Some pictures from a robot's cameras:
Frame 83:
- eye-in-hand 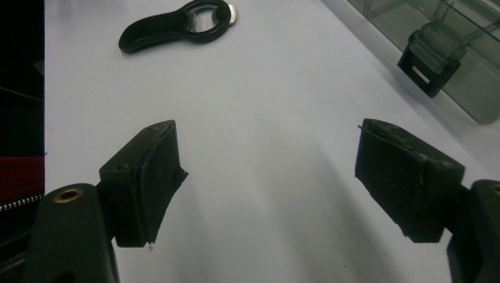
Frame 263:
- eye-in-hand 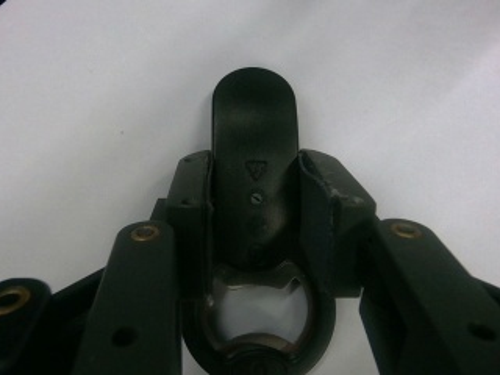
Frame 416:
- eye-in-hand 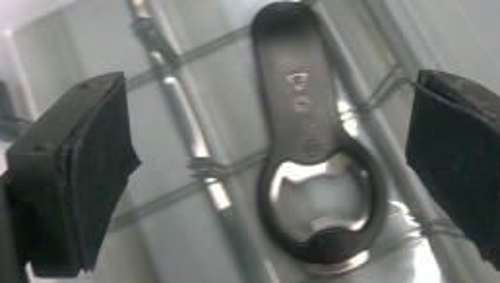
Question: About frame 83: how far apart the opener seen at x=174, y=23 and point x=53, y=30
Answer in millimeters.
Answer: 152 mm

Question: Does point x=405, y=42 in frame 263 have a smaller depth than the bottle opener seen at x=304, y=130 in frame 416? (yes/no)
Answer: Yes

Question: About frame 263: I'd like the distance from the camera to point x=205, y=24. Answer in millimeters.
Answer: 120 mm

